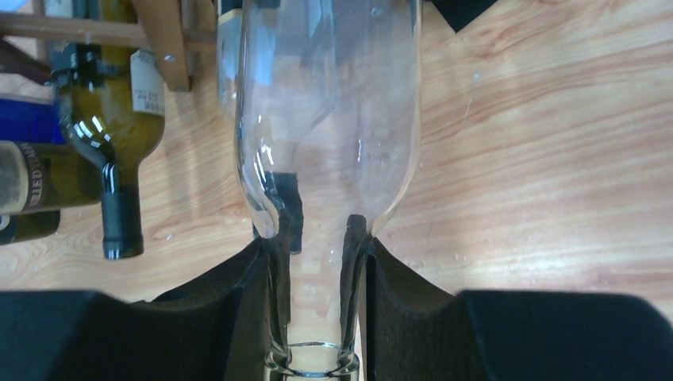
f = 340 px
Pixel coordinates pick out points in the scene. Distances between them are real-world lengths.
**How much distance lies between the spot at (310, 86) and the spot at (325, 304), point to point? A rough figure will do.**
around 73 millimetres

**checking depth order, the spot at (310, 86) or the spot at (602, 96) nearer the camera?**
the spot at (310, 86)

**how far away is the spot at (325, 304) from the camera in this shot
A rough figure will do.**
around 111 millimetres

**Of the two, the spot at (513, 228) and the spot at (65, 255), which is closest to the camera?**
the spot at (513, 228)

